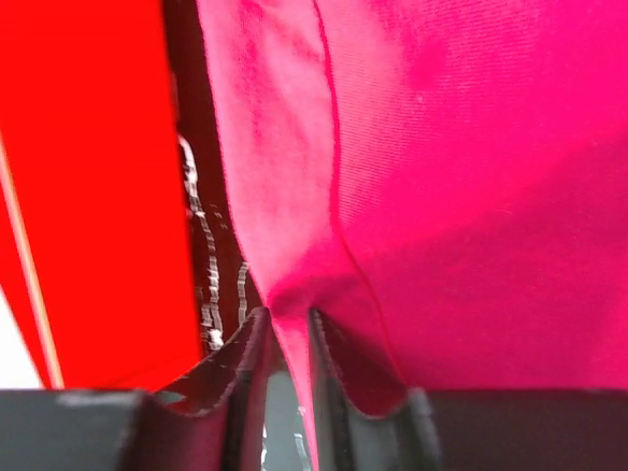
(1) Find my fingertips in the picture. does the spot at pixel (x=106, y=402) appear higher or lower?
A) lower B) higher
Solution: A) lower
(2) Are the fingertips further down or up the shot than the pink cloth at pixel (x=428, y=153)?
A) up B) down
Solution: B) down
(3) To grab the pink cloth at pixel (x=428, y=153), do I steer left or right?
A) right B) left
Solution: A) right
